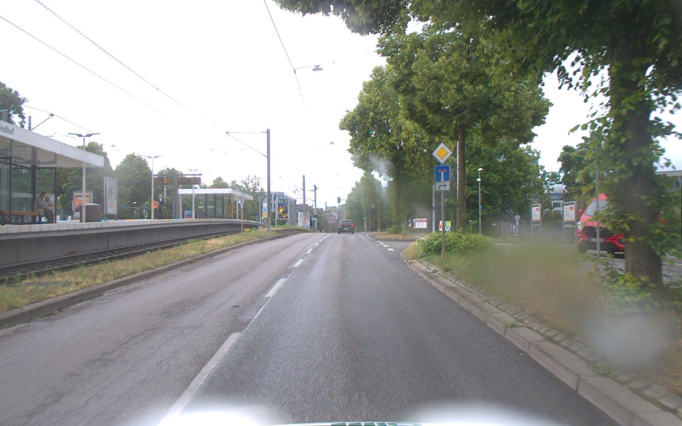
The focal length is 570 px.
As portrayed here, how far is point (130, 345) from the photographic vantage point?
657 centimetres

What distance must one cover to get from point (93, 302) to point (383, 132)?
1178 inches

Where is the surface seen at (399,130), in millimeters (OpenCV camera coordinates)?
(3392, -4838, 37026)

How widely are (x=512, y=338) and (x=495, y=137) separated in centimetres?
1354

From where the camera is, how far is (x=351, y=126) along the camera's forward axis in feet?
128

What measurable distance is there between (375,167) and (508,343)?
31922mm

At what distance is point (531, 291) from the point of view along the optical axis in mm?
8833

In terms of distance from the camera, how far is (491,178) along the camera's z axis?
56043 mm

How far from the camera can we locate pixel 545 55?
7454mm

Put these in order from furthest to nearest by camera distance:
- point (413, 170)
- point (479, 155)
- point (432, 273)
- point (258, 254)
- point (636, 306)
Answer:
point (479, 155) > point (413, 170) > point (258, 254) > point (432, 273) > point (636, 306)

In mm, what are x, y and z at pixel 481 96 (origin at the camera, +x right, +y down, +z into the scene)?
(3724, -2963, 15790)

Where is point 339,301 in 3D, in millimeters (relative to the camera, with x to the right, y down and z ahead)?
(-121, 1505, 9848)

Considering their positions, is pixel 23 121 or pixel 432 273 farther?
pixel 23 121

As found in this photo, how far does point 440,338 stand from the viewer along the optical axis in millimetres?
7042

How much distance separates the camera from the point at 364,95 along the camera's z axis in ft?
137

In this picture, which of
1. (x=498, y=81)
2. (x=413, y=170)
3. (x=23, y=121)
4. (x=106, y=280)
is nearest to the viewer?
(x=498, y=81)

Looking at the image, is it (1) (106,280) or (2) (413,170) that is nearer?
(1) (106,280)

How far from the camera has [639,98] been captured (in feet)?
21.4

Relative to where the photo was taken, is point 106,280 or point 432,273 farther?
point 432,273

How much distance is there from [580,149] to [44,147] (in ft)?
197

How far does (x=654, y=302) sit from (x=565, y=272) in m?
6.03

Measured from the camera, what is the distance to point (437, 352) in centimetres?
630

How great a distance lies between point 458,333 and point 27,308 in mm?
6251
